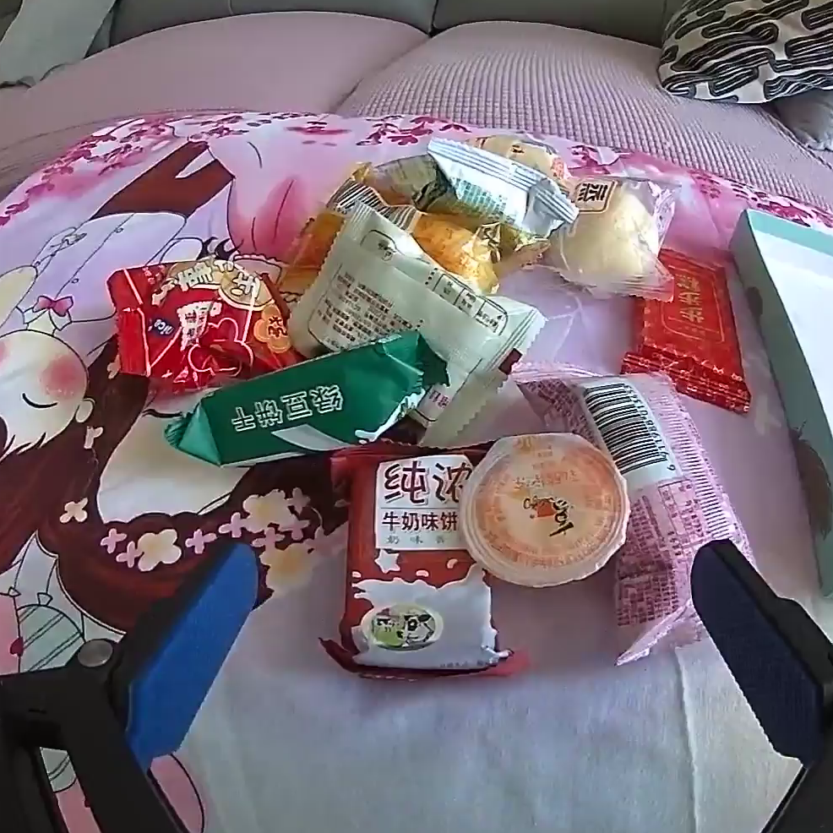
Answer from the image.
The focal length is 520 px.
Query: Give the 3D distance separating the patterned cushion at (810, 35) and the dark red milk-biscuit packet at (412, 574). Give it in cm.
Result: Approximately 61.9 cm.
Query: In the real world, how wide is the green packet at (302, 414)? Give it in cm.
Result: Approximately 2.6 cm.
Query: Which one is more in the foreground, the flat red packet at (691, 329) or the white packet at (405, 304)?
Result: The white packet.
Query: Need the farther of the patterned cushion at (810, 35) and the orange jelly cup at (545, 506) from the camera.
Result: The patterned cushion.
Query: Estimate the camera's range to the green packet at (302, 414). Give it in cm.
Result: Approximately 14.4 cm.
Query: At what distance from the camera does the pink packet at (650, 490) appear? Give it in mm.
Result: Approximately 140 mm.
